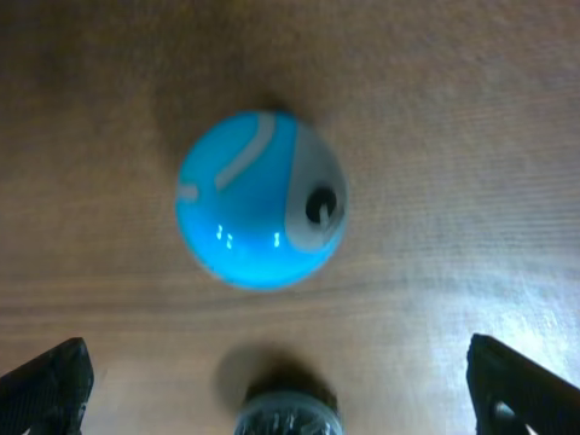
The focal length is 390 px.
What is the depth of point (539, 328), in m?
0.172
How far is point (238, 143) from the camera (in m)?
0.119
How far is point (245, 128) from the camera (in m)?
0.121
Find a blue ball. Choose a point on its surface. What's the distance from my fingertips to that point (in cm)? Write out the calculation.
Where the fingertips would meet: at (267, 360), depth: about 9.5 cm
Blue ball: at (262, 185), depth: about 11.4 cm
Forward = object depth - fingertip depth = 11.4 - 9.5 = 1.9 cm
Right of the fingertips: about -0.1 cm
Down from the fingertips: about -4.4 cm
Distance = sqrt(forward^2 + right^2 + down^2) = sqrt(1.9^2 + (-0.1)^2 + (-4.4)^2) = 4.8 cm
